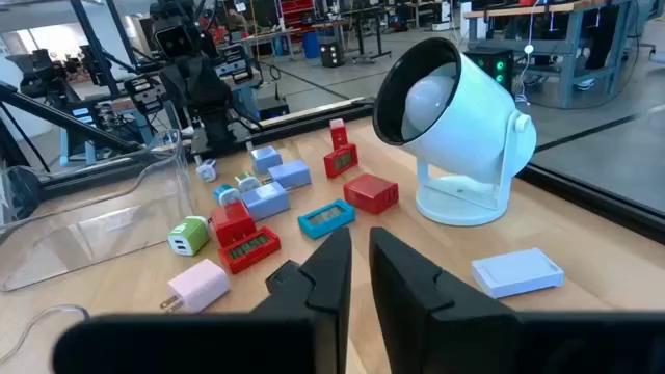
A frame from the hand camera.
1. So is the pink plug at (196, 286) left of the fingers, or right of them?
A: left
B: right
A
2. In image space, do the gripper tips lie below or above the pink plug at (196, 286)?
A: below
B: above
B
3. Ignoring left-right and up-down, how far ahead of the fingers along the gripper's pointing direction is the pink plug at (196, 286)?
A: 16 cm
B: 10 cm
A
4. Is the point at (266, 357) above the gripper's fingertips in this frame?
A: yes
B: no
B
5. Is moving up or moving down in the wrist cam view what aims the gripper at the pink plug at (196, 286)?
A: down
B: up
A
